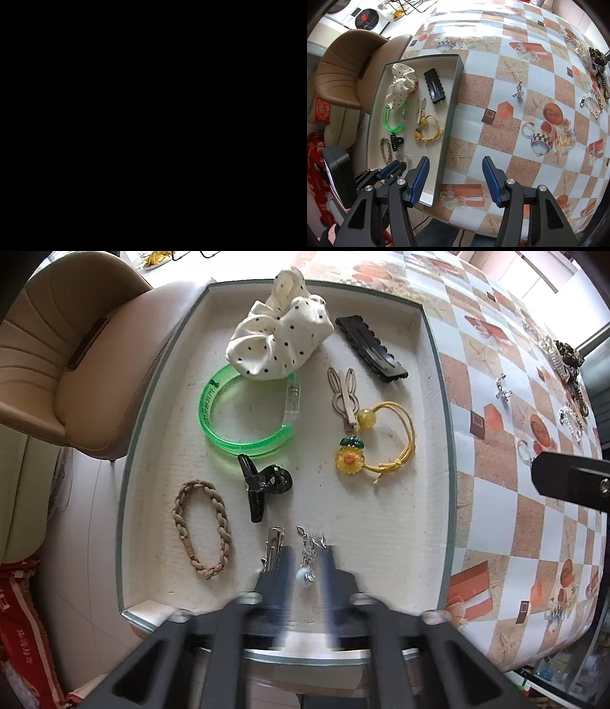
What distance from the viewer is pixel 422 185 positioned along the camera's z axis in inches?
3.48

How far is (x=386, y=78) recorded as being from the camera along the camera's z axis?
0.254 meters

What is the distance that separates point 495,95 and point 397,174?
0.752 feet

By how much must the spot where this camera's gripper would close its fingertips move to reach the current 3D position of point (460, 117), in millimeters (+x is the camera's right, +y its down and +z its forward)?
(8, -59, 85)

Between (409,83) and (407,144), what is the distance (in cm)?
12.7

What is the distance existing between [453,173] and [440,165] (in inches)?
1.44

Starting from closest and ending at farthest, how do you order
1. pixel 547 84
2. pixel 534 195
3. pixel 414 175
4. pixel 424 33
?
pixel 534 195 → pixel 414 175 → pixel 547 84 → pixel 424 33

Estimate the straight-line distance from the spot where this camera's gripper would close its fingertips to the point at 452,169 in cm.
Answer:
9.2

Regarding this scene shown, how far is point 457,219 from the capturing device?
0.199 metres

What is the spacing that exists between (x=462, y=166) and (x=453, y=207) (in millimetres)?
97

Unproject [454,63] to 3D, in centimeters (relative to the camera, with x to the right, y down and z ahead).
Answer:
(-0.1, -13.3, 21.0)

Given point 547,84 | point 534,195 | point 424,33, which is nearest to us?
point 534,195

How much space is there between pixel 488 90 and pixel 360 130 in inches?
60.86

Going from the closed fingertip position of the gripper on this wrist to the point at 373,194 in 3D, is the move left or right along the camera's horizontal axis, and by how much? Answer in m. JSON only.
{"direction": "left", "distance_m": 0.060}

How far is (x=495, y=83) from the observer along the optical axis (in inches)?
7.83

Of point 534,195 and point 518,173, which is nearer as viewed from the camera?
point 534,195

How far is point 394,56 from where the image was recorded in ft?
1.460

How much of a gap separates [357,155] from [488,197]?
165.7cm

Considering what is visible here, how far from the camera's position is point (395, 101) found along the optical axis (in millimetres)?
206

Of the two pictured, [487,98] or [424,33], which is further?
[424,33]

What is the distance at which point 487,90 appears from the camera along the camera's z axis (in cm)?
20.3

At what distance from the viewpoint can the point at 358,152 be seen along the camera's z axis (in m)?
1.108

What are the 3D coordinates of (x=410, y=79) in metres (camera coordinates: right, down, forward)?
(-0.091, -0.103, 0.210)

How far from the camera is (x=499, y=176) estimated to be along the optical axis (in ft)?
0.275

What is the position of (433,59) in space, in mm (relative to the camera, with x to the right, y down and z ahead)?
(-46, -147, 208)

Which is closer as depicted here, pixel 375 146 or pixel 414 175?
pixel 414 175

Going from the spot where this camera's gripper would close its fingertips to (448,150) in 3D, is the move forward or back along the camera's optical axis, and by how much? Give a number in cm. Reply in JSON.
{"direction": "forward", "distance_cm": 8.7}
